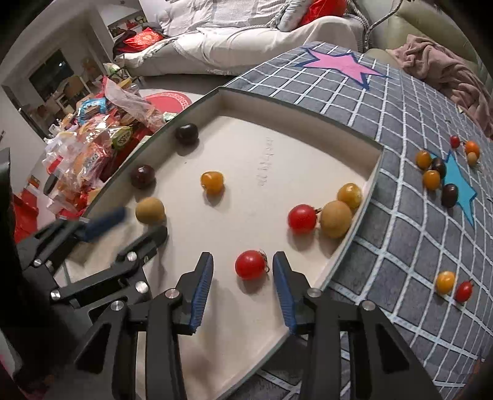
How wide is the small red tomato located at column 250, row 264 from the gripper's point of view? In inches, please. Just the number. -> 0.9
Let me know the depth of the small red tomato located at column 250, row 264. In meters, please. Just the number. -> 0.118
